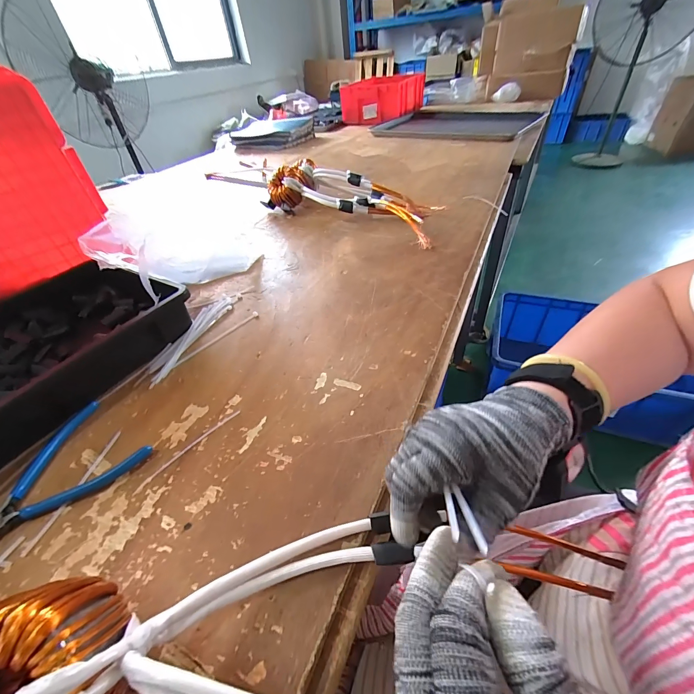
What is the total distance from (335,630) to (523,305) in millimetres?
1281

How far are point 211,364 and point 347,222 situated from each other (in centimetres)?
43.9

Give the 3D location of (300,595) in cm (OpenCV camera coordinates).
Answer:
(-3.2, 17.3, 22.1)

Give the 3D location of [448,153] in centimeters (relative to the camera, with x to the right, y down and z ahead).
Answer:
(31.3, -59.6, 98.0)

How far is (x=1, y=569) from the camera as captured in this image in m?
0.253

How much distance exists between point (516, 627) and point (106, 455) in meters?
0.363

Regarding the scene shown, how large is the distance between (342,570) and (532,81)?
209.0 centimetres

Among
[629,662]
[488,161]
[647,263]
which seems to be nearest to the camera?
[629,662]

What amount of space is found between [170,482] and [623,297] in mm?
460

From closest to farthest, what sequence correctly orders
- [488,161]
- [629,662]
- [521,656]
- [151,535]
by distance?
[521,656] < [629,662] < [151,535] < [488,161]

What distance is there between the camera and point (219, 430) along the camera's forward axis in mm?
330

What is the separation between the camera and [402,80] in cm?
131.0

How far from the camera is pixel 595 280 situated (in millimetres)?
1698

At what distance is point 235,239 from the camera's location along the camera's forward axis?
2.241ft

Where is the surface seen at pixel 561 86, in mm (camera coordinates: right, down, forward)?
(977, -1190, 1450)

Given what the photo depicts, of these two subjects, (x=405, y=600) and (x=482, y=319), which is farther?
(x=482, y=319)

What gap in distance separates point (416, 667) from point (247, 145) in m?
1.572

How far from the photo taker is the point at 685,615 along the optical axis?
0.141m

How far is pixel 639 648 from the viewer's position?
0.539 ft

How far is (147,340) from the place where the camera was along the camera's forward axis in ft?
1.339

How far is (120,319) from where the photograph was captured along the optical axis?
0.471 m

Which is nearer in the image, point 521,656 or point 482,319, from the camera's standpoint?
point 521,656

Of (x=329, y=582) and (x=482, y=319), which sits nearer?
(x=329, y=582)
